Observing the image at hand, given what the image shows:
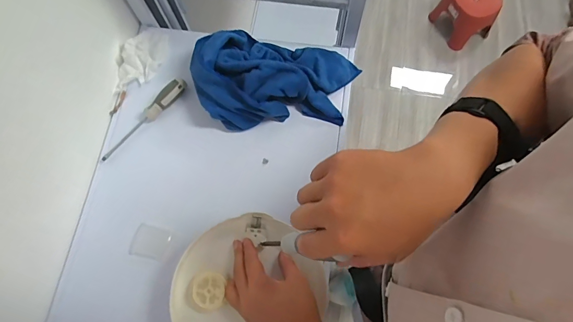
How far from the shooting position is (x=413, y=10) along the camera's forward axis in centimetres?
186.4

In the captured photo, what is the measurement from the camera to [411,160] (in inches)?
11.06

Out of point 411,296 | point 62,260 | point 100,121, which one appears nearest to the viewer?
point 411,296

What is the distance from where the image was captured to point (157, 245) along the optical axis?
0.553 meters

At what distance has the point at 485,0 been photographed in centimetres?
163.5

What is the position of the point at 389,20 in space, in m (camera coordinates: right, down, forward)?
(0.525, -0.719, 1.801)

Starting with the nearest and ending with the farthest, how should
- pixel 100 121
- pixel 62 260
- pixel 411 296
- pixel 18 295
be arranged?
pixel 411 296 < pixel 18 295 < pixel 62 260 < pixel 100 121

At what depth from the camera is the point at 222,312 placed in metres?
0.489

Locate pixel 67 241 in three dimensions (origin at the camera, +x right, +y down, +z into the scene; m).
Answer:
(-0.346, 0.127, 0.556)

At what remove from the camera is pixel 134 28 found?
65.6cm

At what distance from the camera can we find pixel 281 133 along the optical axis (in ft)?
1.965

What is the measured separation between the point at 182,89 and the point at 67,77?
0.178 m

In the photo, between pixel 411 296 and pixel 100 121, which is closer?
pixel 411 296

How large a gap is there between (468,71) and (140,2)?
1558 millimetres

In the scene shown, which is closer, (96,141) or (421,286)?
(421,286)

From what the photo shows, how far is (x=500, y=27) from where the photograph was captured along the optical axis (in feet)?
5.415

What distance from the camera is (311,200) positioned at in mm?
305

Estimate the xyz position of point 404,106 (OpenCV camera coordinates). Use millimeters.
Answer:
(525, -243, 1571)

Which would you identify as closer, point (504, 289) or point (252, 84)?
point (504, 289)

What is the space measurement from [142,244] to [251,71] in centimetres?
31.8

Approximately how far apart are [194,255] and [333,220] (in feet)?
0.904

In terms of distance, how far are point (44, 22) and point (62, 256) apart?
1.164ft

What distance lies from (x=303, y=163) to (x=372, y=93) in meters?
1.092
